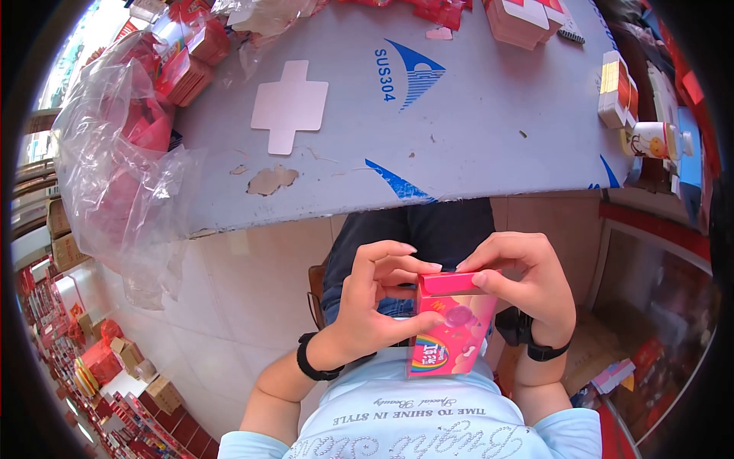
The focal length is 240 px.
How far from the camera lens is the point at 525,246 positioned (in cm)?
15.4

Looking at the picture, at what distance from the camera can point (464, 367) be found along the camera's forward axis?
0.709 ft

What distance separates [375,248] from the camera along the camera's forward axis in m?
0.18

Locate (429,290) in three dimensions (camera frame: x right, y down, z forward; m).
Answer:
(0.049, 0.047, 0.183)

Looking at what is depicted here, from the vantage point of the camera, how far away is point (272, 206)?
0.908 ft

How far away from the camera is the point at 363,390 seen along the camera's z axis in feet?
0.69

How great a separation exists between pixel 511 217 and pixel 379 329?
100.3 centimetres

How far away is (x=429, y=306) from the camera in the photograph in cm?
18.7

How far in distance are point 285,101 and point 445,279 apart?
0.26m

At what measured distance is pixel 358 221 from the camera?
42.9cm

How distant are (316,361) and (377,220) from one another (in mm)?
253

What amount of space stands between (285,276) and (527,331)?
0.97 m

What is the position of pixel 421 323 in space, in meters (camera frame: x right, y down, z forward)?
(0.042, 0.074, 0.178)

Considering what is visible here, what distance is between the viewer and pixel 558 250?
976 mm

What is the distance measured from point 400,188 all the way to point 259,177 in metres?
0.17

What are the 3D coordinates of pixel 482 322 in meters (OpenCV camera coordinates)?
(0.106, 0.085, 0.191)

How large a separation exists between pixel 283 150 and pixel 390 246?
0.18 metres

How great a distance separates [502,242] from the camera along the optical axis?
16.4 centimetres
